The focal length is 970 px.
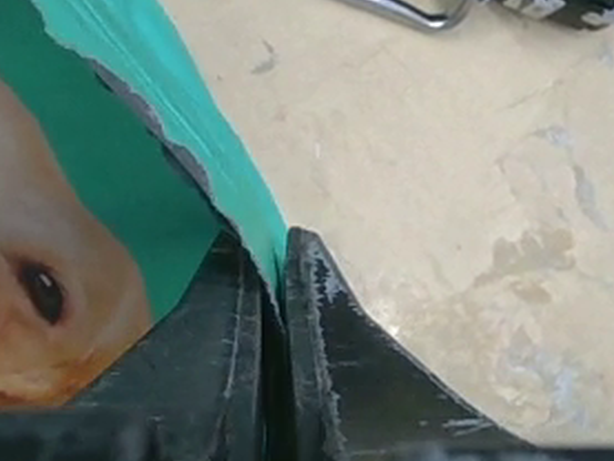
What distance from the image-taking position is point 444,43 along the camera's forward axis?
564 mm

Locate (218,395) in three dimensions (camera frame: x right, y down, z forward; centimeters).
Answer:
(-0.8, 1.4, 8.7)

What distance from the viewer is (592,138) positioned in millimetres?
600

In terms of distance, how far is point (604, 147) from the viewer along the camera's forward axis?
1.975ft

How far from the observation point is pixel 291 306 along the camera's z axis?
0.115m

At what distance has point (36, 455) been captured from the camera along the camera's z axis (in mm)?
34

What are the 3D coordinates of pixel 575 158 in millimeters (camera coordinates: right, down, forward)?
(165, -45, 593)

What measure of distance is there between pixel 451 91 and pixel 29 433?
1.784 ft

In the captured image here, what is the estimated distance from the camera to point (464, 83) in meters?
0.566

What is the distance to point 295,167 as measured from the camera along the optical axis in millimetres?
519

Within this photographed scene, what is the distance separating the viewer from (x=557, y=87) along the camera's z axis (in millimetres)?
592

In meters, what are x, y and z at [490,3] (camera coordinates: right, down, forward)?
(0.112, -0.139, 0.580)

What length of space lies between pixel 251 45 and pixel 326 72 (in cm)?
4.6

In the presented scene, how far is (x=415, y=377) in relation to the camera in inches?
3.70
